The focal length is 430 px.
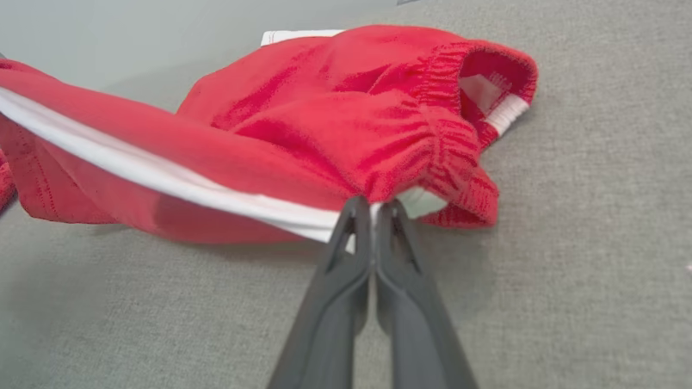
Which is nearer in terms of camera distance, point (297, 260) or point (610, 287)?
point (610, 287)

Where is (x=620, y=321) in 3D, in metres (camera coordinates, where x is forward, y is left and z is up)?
(0.137, -0.095, -0.044)

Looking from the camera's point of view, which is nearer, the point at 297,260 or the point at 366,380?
the point at 366,380

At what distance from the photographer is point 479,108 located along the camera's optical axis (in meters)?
0.197

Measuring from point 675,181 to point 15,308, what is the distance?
39.7cm

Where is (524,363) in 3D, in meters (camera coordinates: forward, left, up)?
(0.143, -0.062, -0.059)

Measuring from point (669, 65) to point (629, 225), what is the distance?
9.6 cm

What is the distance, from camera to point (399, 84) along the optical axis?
18.0 centimetres

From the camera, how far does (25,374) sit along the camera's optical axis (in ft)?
0.848

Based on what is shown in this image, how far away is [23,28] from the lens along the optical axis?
89.9 cm

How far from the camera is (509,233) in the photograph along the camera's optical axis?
0.172m

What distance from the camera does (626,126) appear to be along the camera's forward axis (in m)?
0.179

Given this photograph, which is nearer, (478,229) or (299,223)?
(299,223)

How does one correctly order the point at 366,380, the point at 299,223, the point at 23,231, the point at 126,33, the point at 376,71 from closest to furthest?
the point at 299,223 → the point at 366,380 → the point at 376,71 → the point at 23,231 → the point at 126,33

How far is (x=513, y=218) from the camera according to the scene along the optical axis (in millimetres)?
176

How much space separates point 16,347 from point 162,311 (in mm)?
123

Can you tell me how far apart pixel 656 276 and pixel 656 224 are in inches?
0.86

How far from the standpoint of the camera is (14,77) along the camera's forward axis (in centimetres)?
20.5

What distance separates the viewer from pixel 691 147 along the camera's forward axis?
0.161 metres

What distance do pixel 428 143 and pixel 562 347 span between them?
0.087m

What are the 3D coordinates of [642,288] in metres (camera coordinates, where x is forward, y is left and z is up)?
(0.140, -0.104, -0.033)

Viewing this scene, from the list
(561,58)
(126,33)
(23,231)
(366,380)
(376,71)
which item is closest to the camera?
(366,380)

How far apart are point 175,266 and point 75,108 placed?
103mm
